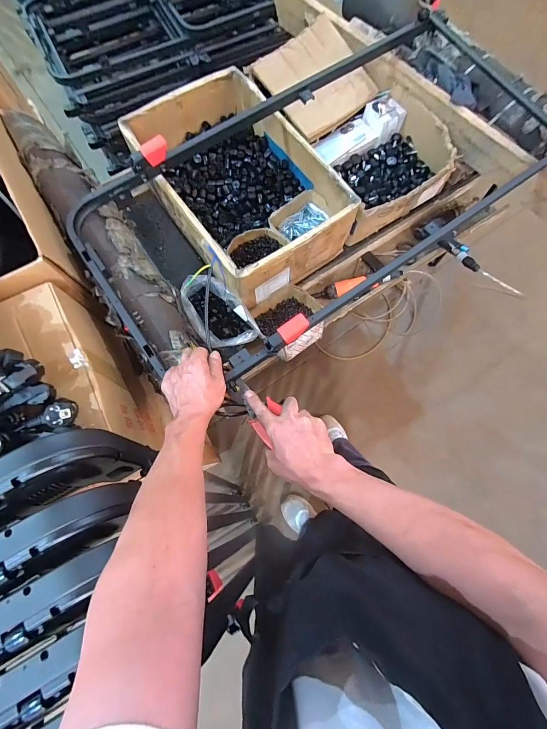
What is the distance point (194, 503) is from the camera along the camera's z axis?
0.37 meters

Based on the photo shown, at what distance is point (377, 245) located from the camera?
924mm

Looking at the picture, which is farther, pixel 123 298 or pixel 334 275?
pixel 334 275

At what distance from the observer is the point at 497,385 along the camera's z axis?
5.041 feet

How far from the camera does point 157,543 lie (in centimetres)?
30.6

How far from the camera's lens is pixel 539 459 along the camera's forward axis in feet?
4.86

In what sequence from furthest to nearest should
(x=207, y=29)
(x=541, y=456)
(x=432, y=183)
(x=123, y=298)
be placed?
(x=541, y=456) > (x=207, y=29) > (x=432, y=183) > (x=123, y=298)

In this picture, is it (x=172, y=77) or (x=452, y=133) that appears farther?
(x=172, y=77)

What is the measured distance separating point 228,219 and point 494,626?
91.9 centimetres

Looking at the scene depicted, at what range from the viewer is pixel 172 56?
1.28 meters

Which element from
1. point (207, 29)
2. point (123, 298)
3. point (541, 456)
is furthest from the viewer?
point (541, 456)

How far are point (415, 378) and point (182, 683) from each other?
1.51m

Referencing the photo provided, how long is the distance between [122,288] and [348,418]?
1114 mm

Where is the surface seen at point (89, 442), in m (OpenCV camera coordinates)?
(-0.274, 0.115, 0.472)

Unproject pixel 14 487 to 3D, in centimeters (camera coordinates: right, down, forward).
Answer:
(-29.7, 14.0, 36.5)

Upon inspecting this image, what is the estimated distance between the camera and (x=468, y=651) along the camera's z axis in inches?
10.43

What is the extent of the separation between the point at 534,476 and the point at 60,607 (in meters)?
1.69

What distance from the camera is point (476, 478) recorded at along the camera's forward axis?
53.27 inches

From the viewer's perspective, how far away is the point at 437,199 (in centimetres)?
94.6

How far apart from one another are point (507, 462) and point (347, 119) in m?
1.45

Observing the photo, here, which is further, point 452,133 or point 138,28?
point 138,28

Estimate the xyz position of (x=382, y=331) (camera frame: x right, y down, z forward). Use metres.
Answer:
(0.527, -0.160, 1.532)

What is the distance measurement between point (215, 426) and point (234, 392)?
815 mm
